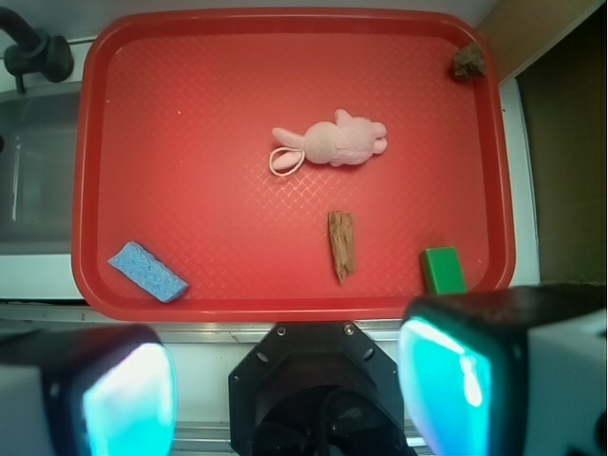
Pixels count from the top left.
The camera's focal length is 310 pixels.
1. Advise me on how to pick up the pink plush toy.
Grip its soft body gently.
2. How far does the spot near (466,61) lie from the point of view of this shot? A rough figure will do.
29 cm
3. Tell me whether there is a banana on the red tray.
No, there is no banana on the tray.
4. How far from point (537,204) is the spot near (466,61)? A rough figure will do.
16 cm
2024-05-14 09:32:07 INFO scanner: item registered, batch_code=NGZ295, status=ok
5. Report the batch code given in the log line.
NGZ295
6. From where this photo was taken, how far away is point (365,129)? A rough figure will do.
27 cm
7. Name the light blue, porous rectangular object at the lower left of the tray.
A sponge
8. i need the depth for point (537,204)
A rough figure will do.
31 cm
